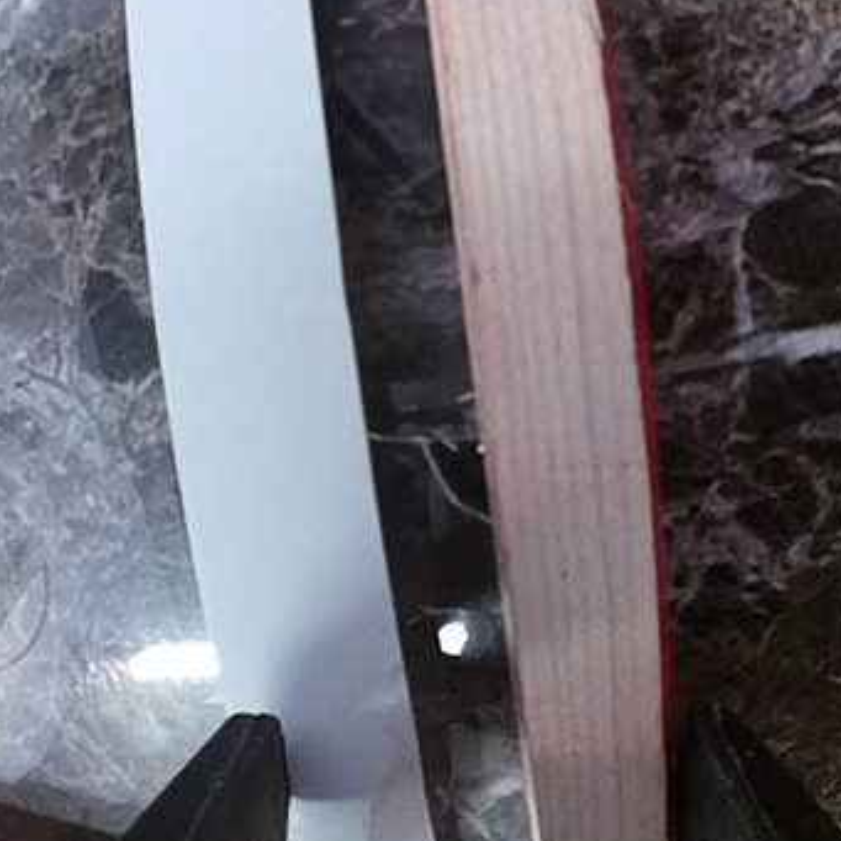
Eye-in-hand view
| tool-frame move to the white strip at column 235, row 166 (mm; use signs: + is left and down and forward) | 33, -60, 46 |
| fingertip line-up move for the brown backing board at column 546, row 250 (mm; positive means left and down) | -6, -59 |
